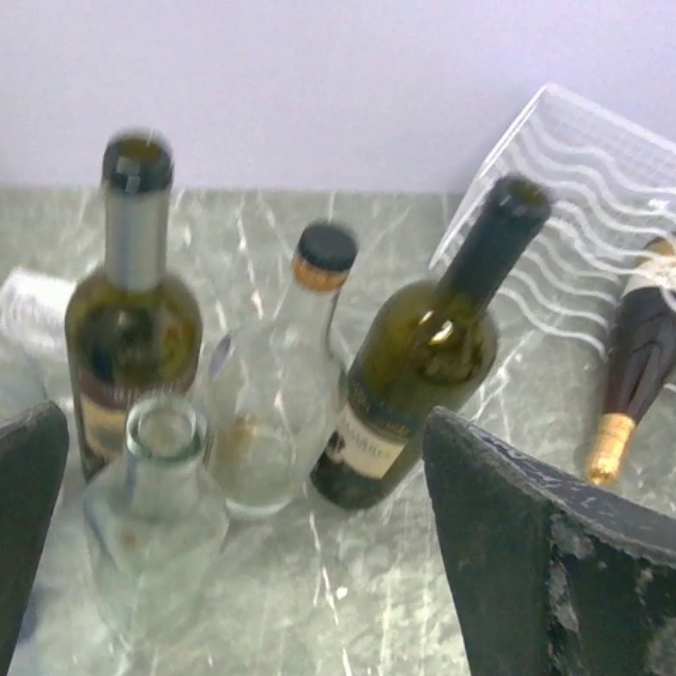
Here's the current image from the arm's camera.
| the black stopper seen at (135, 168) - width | 2.7 centimeters. |
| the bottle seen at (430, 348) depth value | 33.9 centimeters. |
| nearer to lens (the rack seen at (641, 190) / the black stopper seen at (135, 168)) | The black stopper. |
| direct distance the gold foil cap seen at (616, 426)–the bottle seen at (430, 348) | 30.6 centimeters. |
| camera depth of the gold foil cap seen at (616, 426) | 53.9 centimeters. |
